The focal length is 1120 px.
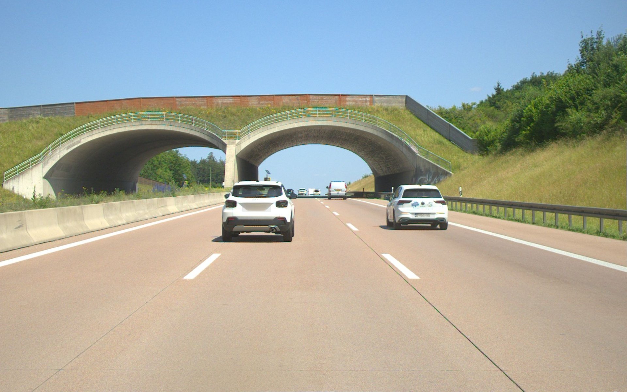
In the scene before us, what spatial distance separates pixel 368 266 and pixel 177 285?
450 cm

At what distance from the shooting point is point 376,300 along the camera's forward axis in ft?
45.8

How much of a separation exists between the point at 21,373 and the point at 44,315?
378cm

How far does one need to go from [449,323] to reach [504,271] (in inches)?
274

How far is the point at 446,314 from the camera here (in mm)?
12595

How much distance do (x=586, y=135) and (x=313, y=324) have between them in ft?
224

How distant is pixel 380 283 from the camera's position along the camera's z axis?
1629cm

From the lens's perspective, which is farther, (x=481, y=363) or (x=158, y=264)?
(x=158, y=264)

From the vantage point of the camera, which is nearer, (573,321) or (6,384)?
(6,384)

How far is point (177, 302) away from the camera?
540 inches

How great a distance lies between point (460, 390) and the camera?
8093 mm

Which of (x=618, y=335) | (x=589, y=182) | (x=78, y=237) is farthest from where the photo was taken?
(x=589, y=182)

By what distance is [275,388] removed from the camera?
814cm

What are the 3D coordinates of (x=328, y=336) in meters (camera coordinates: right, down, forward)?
(0.16, 1.38, 10.80)

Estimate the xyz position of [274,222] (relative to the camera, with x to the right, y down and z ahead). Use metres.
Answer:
(-0.84, 0.69, 25.75)

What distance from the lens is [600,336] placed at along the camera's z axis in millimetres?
10936

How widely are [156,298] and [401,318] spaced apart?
349 cm

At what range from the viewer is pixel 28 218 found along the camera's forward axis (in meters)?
25.8

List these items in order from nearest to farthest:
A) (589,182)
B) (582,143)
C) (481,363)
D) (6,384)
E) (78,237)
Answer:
1. (6,384)
2. (481,363)
3. (78,237)
4. (589,182)
5. (582,143)

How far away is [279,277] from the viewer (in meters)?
17.3

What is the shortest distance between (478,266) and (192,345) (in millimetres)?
10062

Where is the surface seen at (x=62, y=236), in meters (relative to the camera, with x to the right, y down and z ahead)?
(-6.38, 1.14, 28.72)

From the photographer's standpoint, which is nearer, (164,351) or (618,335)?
(164,351)
